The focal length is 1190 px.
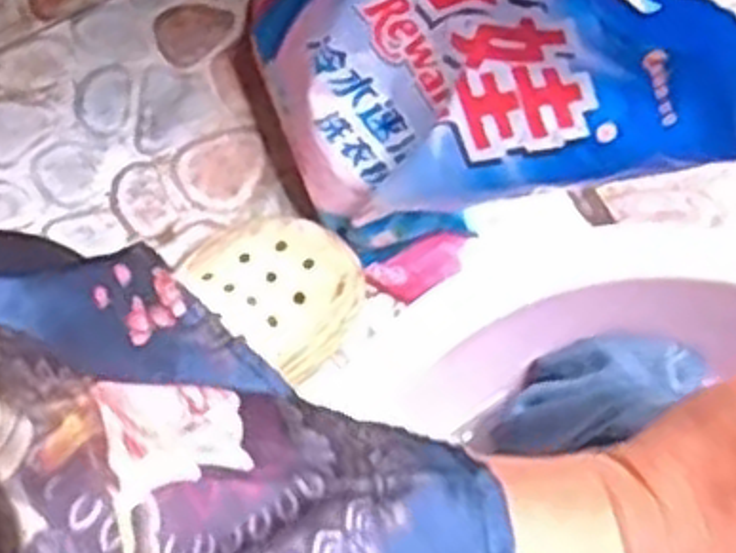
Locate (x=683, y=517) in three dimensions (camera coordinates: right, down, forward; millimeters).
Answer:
(81, 62, 316)

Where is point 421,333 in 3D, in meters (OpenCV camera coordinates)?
(0.033, 0.036, 0.753)

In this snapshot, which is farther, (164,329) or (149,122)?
(149,122)

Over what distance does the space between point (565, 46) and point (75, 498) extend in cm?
50.8

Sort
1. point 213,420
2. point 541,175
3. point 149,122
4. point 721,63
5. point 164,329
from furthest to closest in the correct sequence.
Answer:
point 149,122, point 541,175, point 721,63, point 164,329, point 213,420

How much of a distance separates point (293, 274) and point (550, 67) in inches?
8.13

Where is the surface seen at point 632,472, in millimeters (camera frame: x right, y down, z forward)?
(72, 53, 332)

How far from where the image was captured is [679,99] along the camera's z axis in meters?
0.63

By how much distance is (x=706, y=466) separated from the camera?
1.067 feet

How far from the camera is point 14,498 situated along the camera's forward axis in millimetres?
240

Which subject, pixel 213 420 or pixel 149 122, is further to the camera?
pixel 149 122

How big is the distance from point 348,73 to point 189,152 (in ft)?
0.49

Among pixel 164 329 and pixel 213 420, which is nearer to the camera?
pixel 213 420

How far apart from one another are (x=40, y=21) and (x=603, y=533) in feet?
2.24

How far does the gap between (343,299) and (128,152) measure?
0.21 meters

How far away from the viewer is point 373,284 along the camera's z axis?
76.1cm

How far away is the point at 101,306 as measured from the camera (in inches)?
14.03

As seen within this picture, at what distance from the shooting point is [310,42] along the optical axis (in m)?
0.76

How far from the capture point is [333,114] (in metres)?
0.78

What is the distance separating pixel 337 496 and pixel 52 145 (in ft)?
2.02

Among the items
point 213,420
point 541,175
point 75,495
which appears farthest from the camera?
point 541,175

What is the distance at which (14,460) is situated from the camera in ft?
0.80

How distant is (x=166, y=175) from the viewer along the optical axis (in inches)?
33.13
